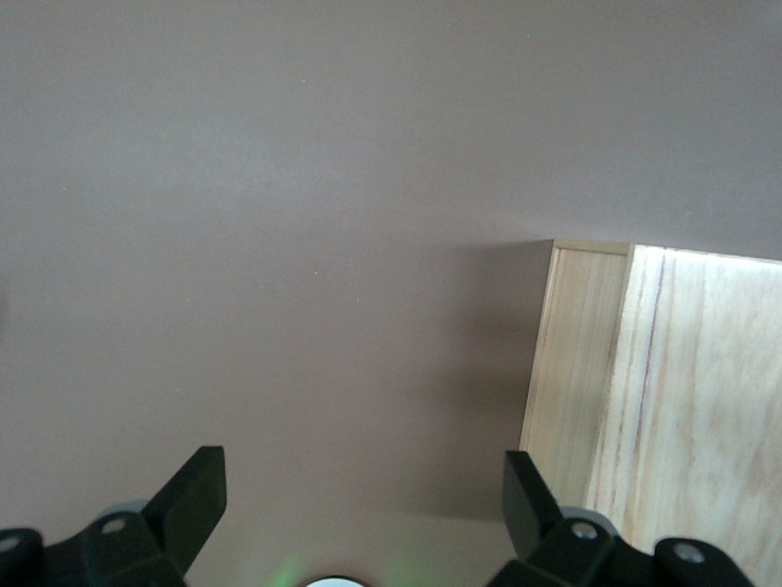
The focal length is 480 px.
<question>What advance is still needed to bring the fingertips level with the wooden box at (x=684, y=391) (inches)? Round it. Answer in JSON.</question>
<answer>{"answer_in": 11}</answer>
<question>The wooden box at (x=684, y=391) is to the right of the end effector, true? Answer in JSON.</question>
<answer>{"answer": true}</answer>
